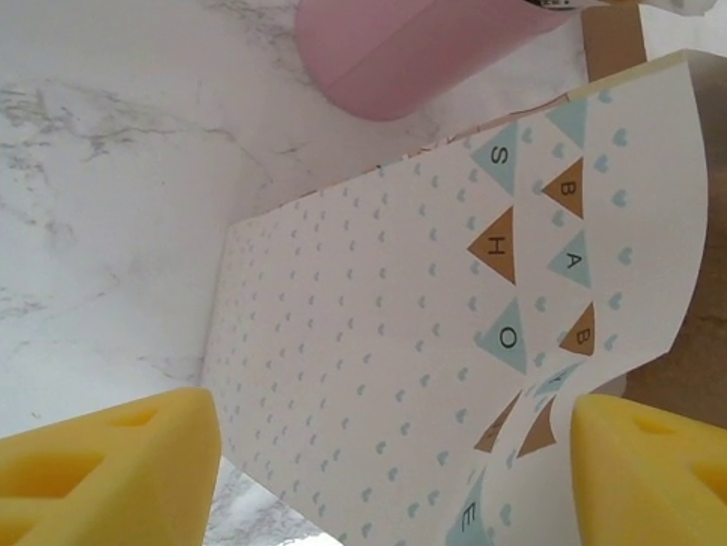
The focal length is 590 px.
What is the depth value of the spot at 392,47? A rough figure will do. 30 cm
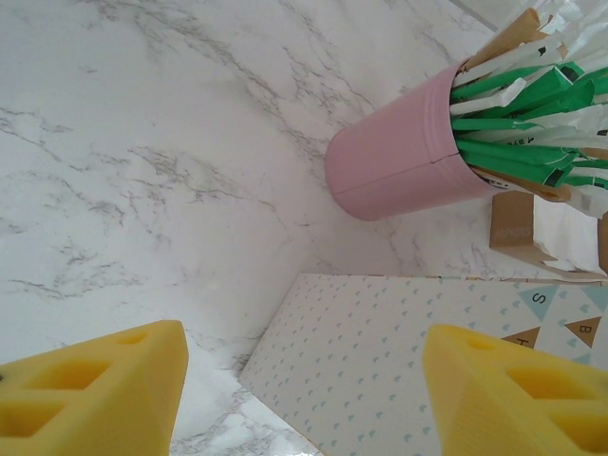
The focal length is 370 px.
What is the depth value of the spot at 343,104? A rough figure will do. 40 cm
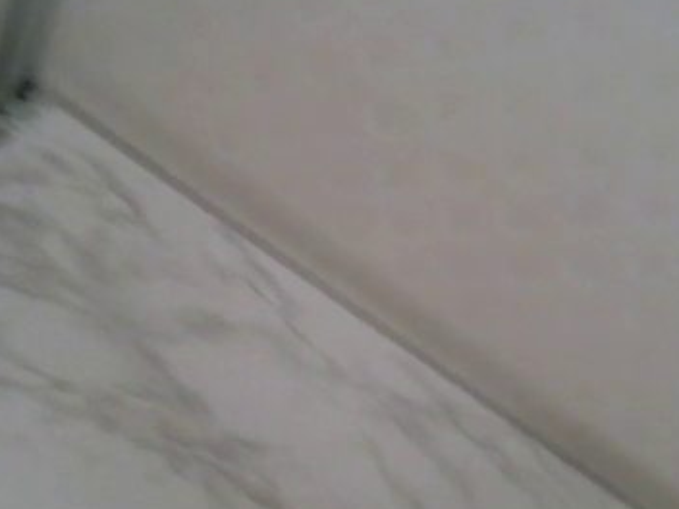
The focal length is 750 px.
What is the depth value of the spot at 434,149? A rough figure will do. 58 cm
